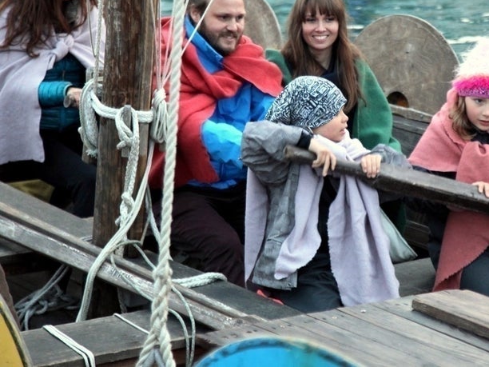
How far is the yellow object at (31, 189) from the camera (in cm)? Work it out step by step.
Opposite edges: (8, 183), (49, 201)
Physical span ≈ 19.1 cm
Span in pixels = √((49 − 8)² + (201 − 183)²) = 45 px
Focal length ≈ 2150 px
Distance = focal length × physical span ÷ span in pixels = 2150 × 19.1 ÷ 45 = 912.6 cm
